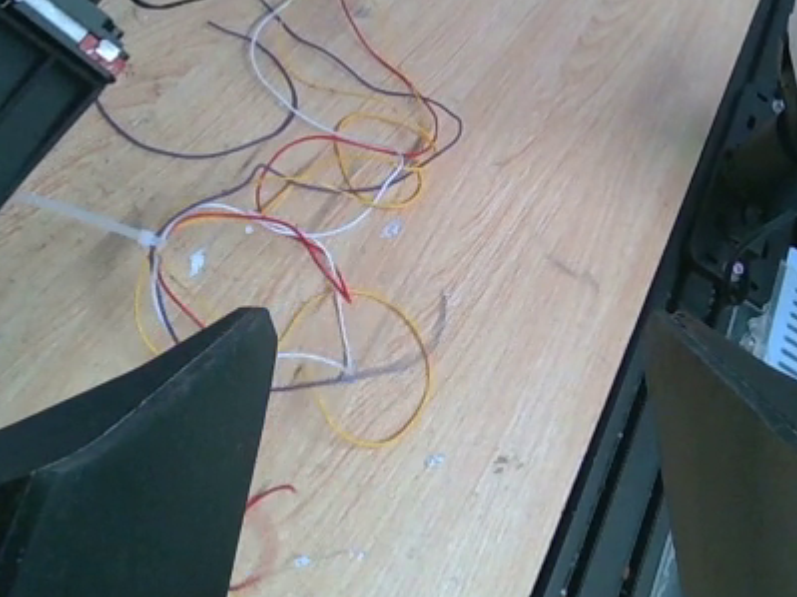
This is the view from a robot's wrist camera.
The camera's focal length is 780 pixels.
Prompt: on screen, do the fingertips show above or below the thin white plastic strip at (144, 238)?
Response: below

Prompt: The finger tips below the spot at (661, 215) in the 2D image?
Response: yes

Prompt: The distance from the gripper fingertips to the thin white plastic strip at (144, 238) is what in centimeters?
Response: around 32.3 centimetres

